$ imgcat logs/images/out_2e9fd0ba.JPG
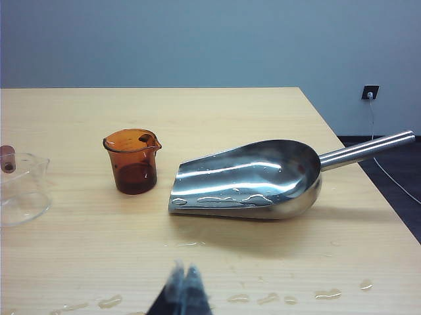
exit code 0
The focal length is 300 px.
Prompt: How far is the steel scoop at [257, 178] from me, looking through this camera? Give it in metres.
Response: 0.35 m

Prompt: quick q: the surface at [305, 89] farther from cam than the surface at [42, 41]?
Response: yes

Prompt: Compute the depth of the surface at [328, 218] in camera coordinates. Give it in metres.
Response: 0.32 m

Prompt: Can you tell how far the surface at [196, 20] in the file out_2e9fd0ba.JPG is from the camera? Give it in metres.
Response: 1.52 m

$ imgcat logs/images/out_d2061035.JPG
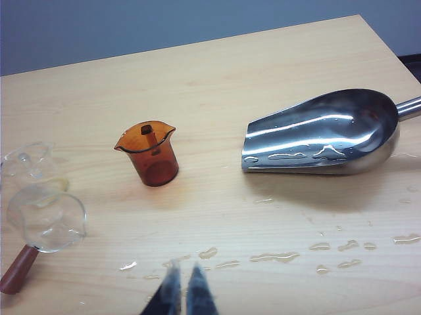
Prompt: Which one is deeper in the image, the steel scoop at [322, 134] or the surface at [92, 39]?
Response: the surface at [92, 39]

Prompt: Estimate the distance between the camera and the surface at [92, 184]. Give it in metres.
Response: 0.39 m

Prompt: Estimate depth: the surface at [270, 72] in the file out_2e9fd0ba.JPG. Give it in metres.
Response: 1.70 m

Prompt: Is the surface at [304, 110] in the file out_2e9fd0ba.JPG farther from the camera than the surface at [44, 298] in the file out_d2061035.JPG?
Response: yes

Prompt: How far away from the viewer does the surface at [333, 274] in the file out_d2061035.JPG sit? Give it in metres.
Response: 0.25 m

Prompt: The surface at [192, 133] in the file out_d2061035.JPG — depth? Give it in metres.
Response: 0.44 m

